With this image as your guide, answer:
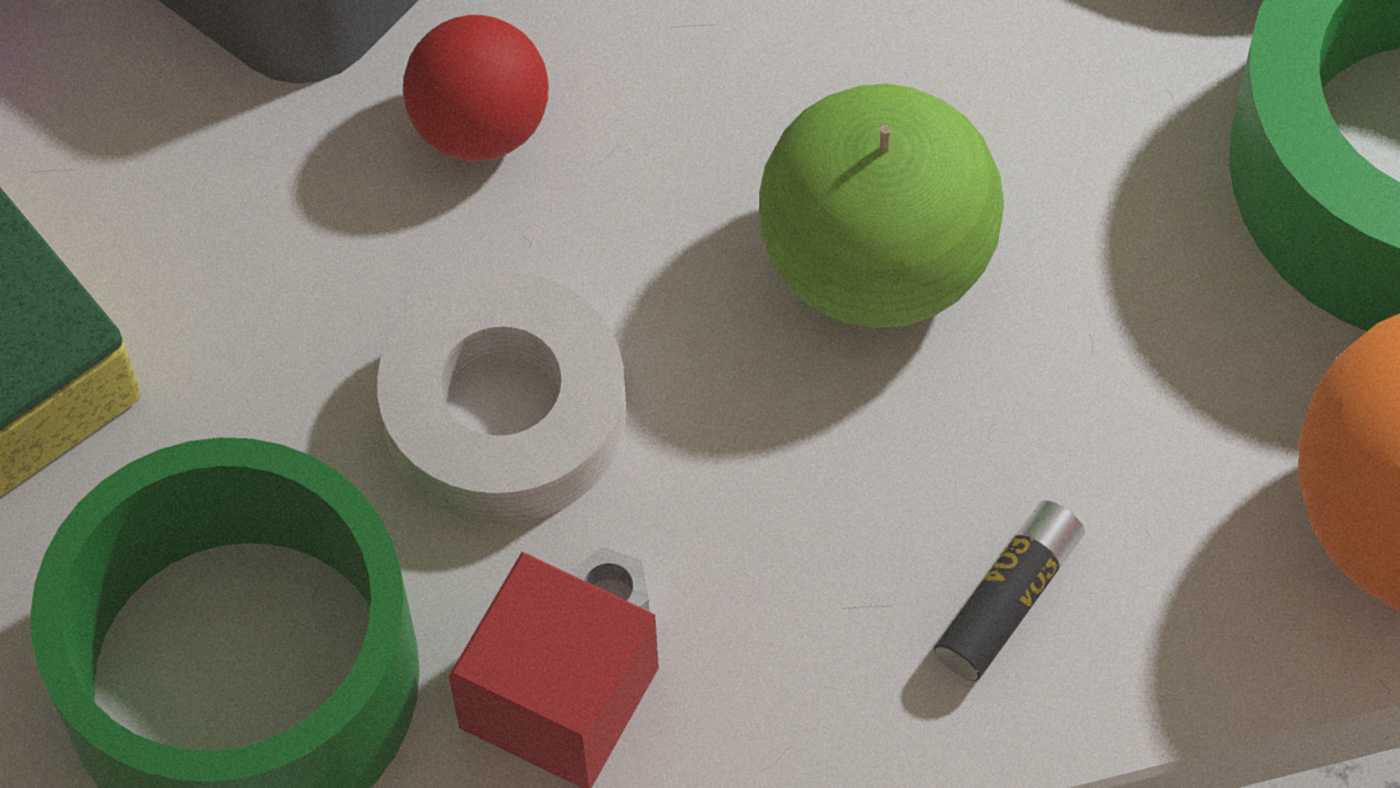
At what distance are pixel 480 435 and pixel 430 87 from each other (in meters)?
0.098

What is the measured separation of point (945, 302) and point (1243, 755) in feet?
0.459

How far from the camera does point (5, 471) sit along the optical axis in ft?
3.144

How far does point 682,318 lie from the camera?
3.246 ft

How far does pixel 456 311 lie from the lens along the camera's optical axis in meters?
0.970

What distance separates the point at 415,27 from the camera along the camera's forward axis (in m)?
1.031

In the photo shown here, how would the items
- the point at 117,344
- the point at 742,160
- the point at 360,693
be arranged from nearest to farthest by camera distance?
the point at 360,693, the point at 117,344, the point at 742,160

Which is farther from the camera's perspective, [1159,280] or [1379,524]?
[1159,280]

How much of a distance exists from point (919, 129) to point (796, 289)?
5.4cm

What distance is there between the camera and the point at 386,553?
0.908 meters

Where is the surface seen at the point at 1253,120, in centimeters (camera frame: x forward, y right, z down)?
(96.6, 14.6, -7.2)

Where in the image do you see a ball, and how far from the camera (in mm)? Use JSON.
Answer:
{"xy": [475, 88], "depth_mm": 979}

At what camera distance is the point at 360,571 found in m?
0.935

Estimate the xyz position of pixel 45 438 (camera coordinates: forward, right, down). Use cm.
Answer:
(96.0, -17.1, 1.2)

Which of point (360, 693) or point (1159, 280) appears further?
point (1159, 280)

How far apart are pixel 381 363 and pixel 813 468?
4.61 inches

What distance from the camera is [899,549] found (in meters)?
0.958

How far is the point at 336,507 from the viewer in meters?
0.913
